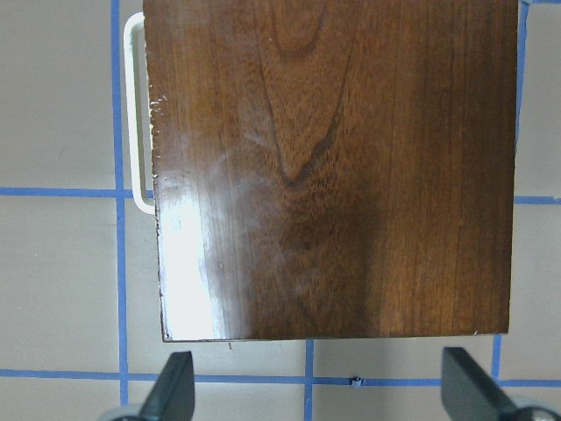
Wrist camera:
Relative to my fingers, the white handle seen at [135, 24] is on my left.
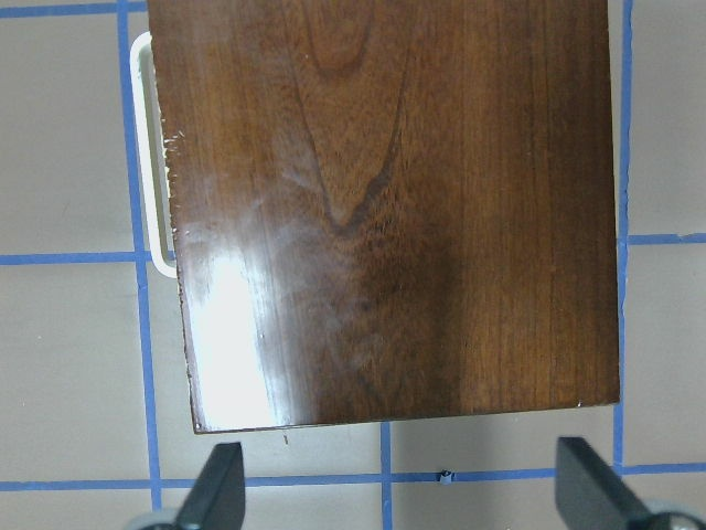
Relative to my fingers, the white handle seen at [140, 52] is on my left.
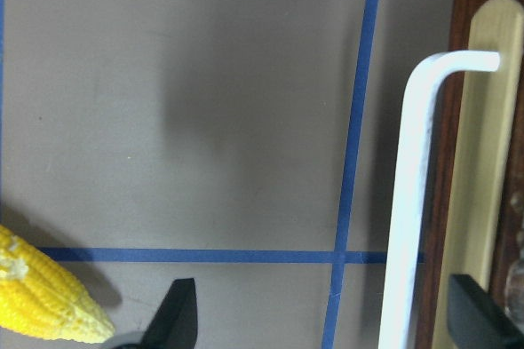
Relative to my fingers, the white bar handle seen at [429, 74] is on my right.
